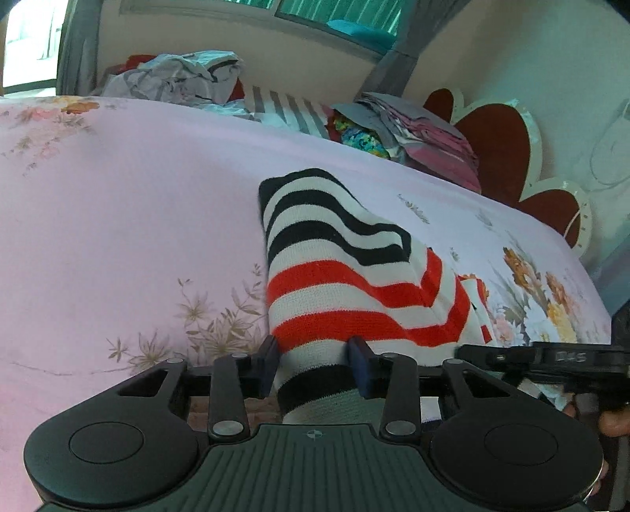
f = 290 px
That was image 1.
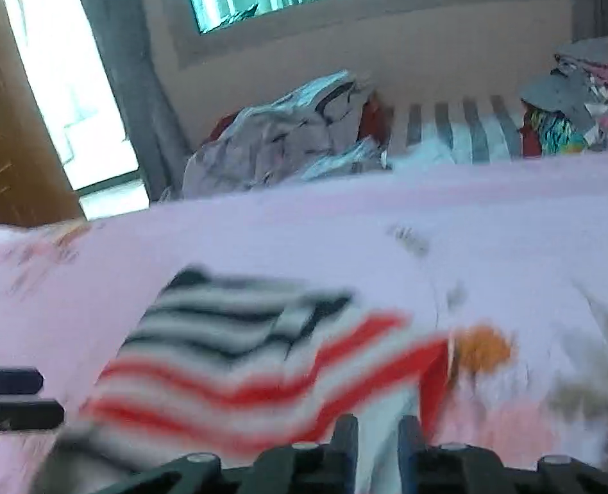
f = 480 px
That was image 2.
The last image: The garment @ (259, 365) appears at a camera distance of 28.0 centimeters.
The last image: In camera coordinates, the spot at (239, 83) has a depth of 188.3 centimeters.
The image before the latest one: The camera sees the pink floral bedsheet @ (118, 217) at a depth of 19.7 centimeters.
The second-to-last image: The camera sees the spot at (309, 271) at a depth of 18.0 centimeters.
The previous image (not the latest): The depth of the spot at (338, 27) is 150.7 centimeters.
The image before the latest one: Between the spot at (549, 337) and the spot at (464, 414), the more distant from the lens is the spot at (549, 337).
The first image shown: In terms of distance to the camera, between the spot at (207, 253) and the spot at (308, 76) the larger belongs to the spot at (308, 76).
